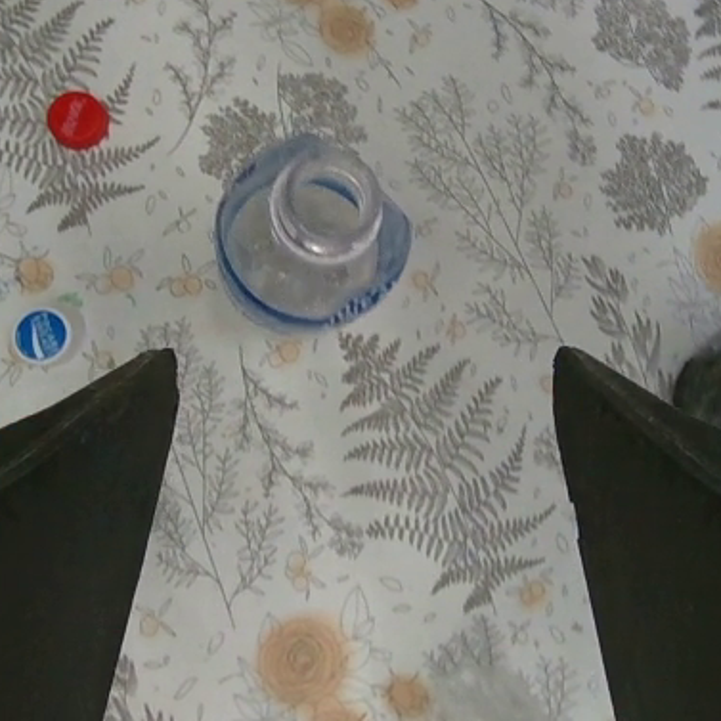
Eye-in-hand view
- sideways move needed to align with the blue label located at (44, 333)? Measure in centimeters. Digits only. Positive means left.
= 15.8
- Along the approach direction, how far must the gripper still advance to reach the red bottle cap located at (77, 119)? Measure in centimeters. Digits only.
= 22.7
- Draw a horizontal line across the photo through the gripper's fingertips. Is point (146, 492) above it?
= no
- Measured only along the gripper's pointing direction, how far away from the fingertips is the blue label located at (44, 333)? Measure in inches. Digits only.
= 5.1
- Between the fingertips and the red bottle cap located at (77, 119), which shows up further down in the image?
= the fingertips
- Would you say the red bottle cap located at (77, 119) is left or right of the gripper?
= left
